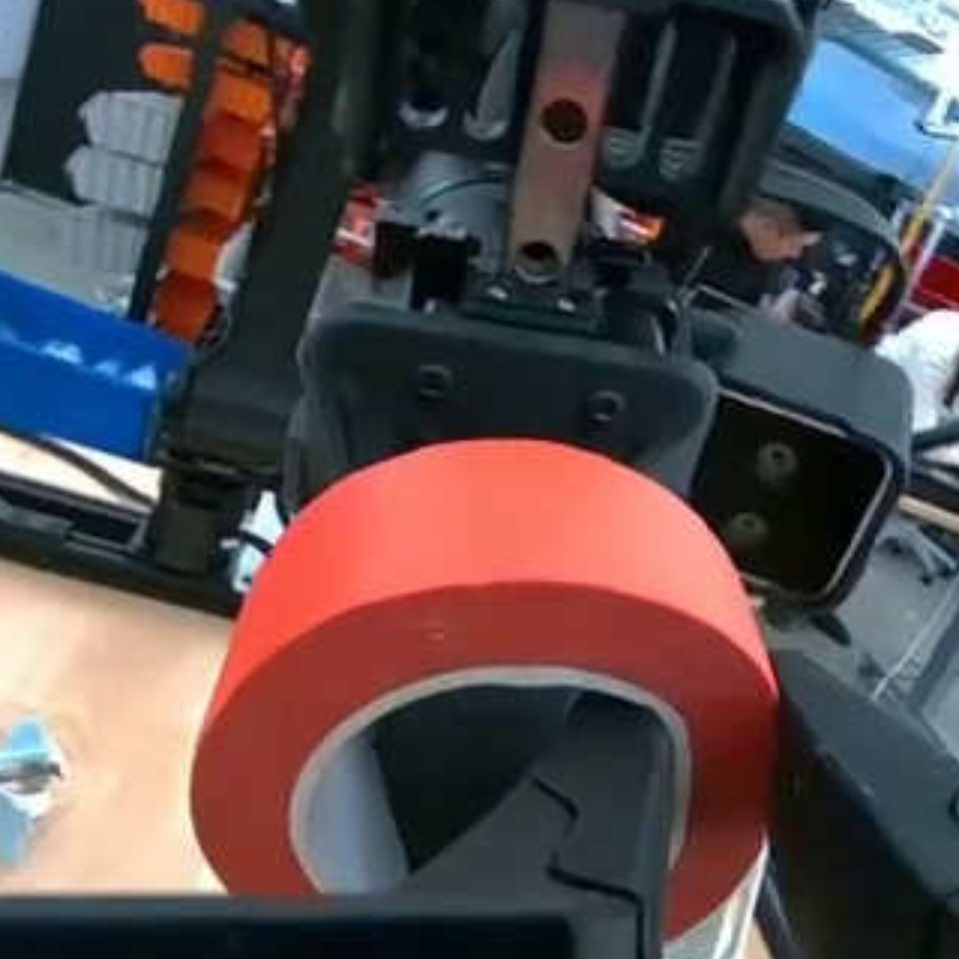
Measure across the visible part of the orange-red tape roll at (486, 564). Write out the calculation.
Actual size ≈ 5.2 cm
Edge pixels: (228, 652), (774, 703)
Size in the image = sqrt((774 - 228)^2 + (703 - 652)^2) = 548 px
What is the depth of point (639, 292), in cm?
15.4
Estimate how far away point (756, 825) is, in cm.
9.9
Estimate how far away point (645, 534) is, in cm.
9.3
